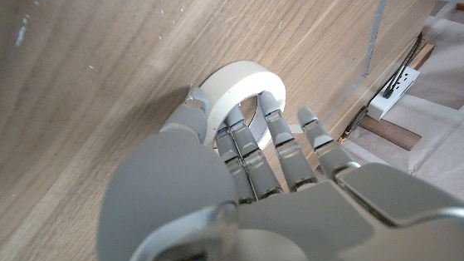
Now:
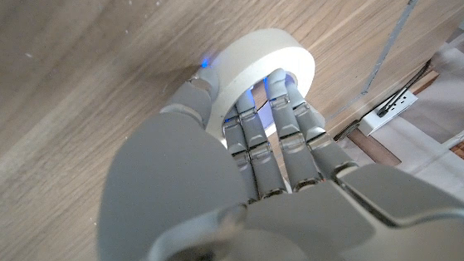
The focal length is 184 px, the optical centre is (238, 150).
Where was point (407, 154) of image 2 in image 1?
[425, 128]
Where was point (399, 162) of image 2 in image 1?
[420, 137]
